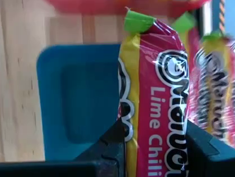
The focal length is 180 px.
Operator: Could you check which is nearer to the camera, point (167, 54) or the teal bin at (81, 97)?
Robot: point (167, 54)
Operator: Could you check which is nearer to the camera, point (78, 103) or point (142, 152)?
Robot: point (142, 152)
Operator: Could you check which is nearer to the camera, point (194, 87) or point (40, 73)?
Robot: point (194, 87)
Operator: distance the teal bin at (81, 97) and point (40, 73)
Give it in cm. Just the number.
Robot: 5.8
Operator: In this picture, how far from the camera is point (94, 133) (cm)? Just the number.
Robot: 24.9
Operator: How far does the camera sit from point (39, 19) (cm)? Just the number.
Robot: 23.4
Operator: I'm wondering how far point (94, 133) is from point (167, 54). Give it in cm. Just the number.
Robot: 19.2
